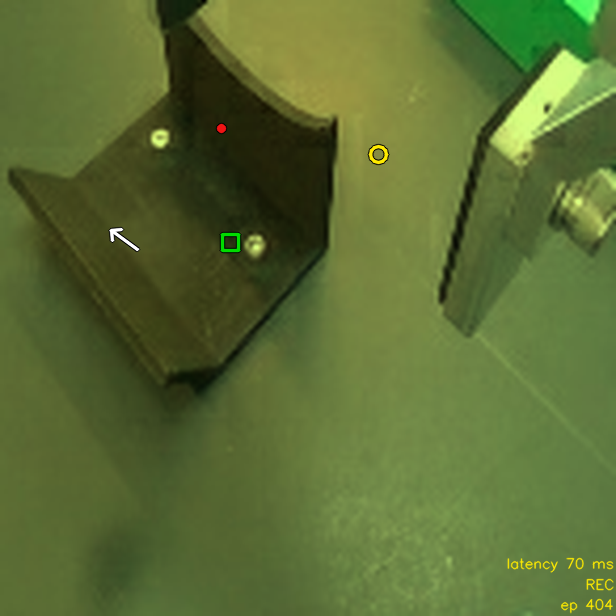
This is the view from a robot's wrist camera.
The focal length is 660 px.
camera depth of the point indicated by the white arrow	13 in
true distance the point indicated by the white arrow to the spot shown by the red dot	3 in
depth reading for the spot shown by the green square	13 in
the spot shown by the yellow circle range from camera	15 in
